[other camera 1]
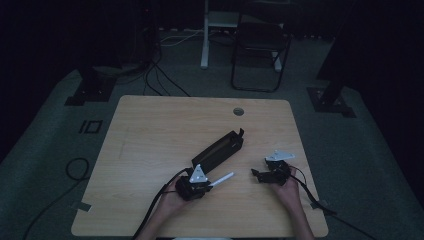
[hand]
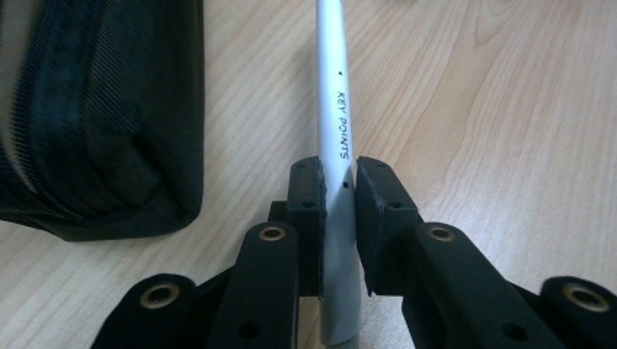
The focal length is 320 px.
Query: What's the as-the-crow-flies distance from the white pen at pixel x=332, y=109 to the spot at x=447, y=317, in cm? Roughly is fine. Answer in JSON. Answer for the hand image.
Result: {"result_cm": 8}
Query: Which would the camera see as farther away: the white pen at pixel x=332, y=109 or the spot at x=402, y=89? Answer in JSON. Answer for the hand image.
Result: {"result": "spot at x=402, y=89"}
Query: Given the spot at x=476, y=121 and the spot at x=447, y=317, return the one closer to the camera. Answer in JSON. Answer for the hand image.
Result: {"result": "spot at x=447, y=317"}
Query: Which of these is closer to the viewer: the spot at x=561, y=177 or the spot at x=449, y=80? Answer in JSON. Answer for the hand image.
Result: {"result": "spot at x=561, y=177"}
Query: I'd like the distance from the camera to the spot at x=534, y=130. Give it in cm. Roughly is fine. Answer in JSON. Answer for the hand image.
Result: {"result_cm": 15}
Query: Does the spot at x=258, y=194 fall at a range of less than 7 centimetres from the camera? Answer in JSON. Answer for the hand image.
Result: {"result": false}
